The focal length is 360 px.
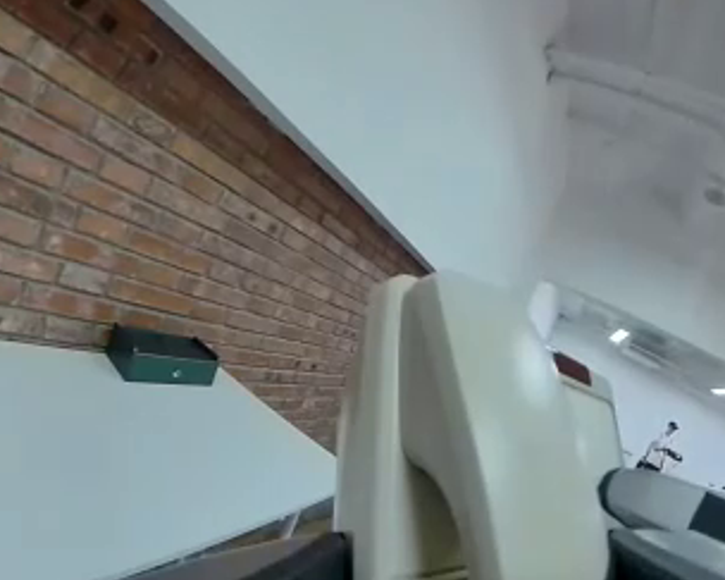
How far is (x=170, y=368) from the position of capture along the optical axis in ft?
2.849

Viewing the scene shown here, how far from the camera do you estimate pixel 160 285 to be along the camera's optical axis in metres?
0.943

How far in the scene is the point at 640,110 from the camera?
6.120ft

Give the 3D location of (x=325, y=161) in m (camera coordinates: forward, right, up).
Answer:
(1.049, -0.112, 0.361)

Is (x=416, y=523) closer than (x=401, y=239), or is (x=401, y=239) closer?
(x=416, y=523)

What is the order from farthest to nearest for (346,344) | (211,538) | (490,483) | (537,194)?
(537,194)
(346,344)
(211,538)
(490,483)

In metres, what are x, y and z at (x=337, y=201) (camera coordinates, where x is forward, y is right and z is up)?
(1.327, -0.093, 0.312)

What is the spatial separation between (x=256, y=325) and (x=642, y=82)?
6.998 ft

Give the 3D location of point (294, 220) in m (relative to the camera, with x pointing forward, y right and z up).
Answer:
(1.216, -0.220, 0.222)

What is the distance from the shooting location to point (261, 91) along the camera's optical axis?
802 millimetres

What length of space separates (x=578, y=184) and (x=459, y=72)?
253.1cm

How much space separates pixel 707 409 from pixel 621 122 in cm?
395.7

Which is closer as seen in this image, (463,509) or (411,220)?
(463,509)

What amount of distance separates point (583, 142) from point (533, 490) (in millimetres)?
3311

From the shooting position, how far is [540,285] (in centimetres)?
329.4

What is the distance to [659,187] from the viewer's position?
2.391 metres

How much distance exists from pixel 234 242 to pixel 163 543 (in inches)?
31.75

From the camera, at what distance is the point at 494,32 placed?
129.2 cm

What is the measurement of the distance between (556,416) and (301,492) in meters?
0.739

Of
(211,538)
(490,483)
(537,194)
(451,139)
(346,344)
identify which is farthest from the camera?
(537,194)

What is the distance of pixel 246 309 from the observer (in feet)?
3.916

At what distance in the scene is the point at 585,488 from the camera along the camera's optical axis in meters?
0.059

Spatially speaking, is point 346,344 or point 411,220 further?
point 346,344
